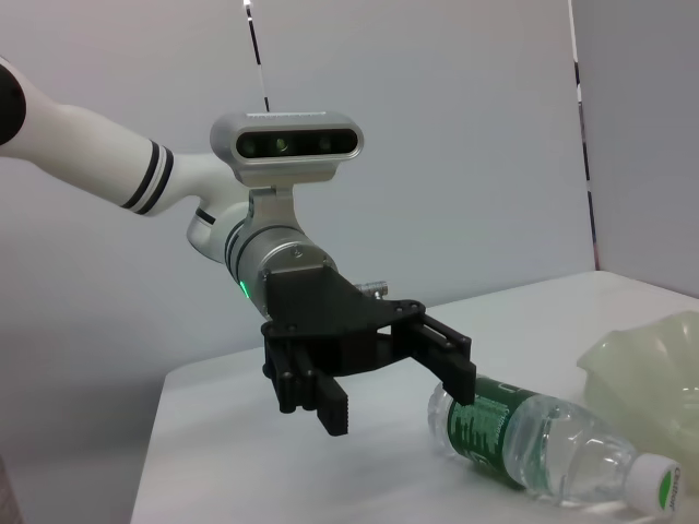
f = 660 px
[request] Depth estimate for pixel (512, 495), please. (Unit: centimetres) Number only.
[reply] 43.9
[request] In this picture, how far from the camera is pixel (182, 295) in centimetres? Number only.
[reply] 84.8
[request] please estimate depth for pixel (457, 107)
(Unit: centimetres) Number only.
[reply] 86.3
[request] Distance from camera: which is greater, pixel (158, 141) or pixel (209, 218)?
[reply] pixel (158, 141)
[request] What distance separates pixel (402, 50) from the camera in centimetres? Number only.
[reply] 84.0
